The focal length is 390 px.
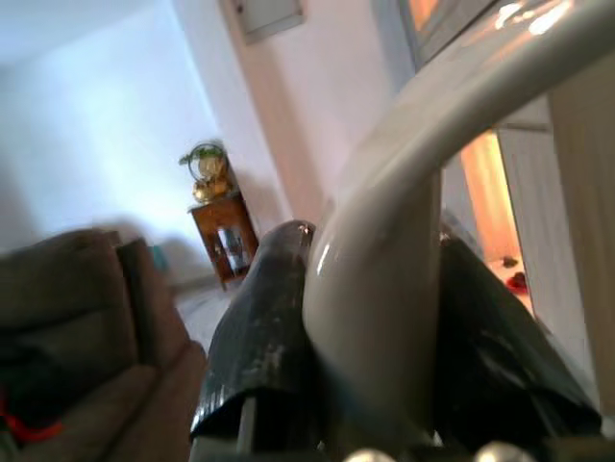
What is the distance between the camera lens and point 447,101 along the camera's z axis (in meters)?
0.07

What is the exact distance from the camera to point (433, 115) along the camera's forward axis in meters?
0.07

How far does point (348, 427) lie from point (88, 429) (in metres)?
1.01

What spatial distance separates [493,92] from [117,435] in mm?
1056

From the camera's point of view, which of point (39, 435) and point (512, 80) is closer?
point (512, 80)

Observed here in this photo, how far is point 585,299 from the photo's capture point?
3.151 ft

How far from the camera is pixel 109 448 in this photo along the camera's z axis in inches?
33.61

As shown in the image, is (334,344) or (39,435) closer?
(334,344)

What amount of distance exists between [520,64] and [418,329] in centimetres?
4.5

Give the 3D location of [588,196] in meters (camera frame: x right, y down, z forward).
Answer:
(0.644, -0.071, 0.890)

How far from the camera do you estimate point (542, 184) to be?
103.3 centimetres

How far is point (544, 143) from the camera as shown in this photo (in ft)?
3.15

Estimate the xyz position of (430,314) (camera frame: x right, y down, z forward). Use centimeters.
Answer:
(1.9, 1.4, 6.1)

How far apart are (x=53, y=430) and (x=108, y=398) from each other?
0.11 metres

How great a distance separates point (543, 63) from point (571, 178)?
3.280ft

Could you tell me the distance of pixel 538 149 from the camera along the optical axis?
1.00 metres

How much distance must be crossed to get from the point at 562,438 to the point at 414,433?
0.079 feet

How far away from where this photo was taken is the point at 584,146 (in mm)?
863

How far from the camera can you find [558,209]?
3.186 ft

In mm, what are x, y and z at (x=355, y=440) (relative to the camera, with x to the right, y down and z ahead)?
(8, 35, 63)
